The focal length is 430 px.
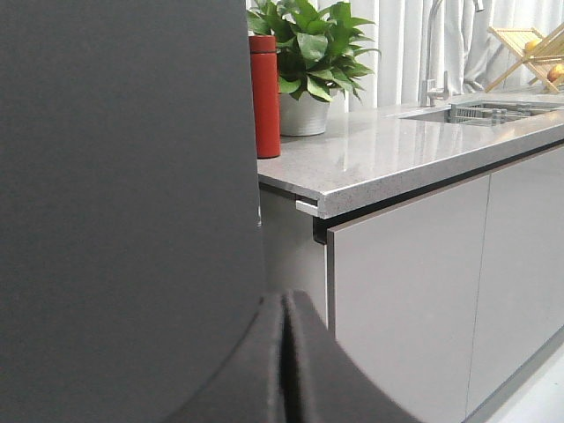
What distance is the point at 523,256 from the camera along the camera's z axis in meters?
1.127

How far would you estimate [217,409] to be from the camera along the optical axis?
0.212 feet

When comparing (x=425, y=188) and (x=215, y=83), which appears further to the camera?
(x=425, y=188)

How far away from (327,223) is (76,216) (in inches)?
15.94

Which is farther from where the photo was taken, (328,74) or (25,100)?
(328,74)

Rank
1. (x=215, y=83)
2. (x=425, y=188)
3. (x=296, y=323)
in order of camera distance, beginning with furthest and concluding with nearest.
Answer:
(x=425, y=188) > (x=215, y=83) > (x=296, y=323)

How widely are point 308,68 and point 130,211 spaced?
694 mm

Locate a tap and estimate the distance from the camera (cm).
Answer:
(428,92), 162.4 cm

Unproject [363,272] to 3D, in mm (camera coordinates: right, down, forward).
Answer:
(137, 123, 757)

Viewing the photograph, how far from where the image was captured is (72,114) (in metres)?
0.393

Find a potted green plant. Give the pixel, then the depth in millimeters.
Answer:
[309, 52], 977 millimeters

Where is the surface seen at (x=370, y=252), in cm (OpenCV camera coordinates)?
(14.9, 8.8, 75.4)

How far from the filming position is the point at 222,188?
51.5 cm

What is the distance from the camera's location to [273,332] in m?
0.090

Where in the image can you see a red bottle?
(265,97)

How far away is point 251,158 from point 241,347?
0.454 meters

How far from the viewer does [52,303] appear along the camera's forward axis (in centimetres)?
40.5

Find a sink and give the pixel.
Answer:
(485, 109)

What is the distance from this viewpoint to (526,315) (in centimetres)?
122.7

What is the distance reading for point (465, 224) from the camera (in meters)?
0.924

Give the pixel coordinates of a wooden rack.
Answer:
(530,52)

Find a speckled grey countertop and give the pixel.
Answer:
(397, 150)

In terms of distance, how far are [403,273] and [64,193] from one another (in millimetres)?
623
